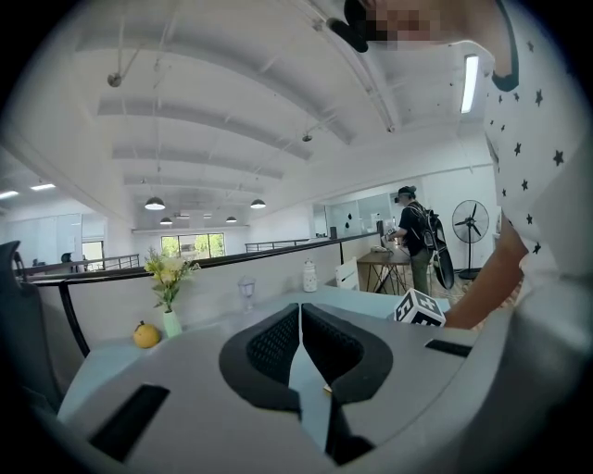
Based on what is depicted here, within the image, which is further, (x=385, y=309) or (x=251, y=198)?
(x=251, y=198)

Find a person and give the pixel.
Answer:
(413, 239)

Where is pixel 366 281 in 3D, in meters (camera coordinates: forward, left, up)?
(1.540, -0.831, -0.566)

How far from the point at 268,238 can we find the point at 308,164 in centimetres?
313.1

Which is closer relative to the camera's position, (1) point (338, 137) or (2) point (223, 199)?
(1) point (338, 137)

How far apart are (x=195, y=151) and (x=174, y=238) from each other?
10.478 feet

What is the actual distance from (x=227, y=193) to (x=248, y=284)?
566.1 centimetres

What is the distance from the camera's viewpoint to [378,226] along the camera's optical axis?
121.84 inches

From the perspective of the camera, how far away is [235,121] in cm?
240.7

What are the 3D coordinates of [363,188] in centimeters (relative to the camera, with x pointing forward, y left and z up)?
(340.5, -175.4, 124.2)

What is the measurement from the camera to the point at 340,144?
11.475 feet

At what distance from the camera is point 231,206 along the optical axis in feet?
17.68

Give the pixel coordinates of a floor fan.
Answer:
[473,225]

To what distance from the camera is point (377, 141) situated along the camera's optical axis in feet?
9.48

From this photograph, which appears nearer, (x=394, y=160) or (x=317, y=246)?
(x=317, y=246)

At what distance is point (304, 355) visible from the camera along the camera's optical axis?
32.8 centimetres

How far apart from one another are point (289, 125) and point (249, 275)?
3.49 m

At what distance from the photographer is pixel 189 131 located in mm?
2216

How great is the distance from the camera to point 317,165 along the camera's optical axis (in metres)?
4.27
